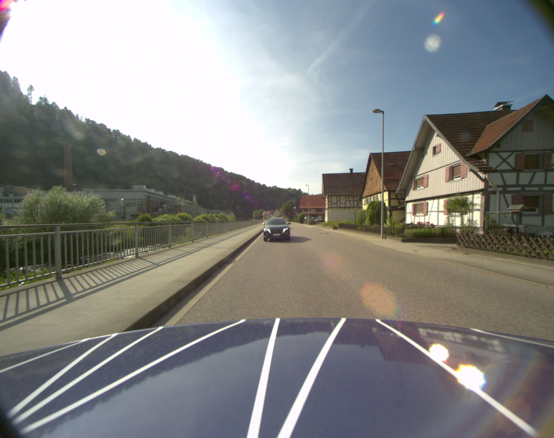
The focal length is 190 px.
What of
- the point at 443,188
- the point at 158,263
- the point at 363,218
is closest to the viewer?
the point at 158,263

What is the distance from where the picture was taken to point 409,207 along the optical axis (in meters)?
19.8

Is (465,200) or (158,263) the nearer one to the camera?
(158,263)

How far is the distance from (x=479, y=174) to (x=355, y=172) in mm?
29182

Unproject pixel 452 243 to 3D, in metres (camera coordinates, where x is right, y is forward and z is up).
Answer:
(9.24, 10.29, -1.20)

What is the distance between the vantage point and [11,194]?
74.9m

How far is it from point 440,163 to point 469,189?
369 cm

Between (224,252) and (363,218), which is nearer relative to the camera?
(224,252)

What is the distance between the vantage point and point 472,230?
10.9 meters

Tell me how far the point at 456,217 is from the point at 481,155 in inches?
164

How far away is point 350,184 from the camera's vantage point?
37.9 m

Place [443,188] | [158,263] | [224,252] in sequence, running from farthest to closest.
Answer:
[443,188]
[224,252]
[158,263]

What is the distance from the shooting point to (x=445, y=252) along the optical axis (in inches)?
316

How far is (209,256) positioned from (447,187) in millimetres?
17275

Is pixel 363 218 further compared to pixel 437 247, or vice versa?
pixel 363 218

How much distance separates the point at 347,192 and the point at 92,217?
147ft

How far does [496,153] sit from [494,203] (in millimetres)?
2984

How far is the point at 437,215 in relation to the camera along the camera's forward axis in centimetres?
1568

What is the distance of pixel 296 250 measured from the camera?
387 inches

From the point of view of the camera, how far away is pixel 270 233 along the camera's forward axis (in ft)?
42.3

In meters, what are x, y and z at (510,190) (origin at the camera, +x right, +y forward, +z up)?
(13.81, 11.56, 1.85)

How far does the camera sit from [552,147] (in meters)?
11.2

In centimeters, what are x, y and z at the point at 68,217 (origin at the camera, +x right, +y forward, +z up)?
(-3345, 3102, 61)
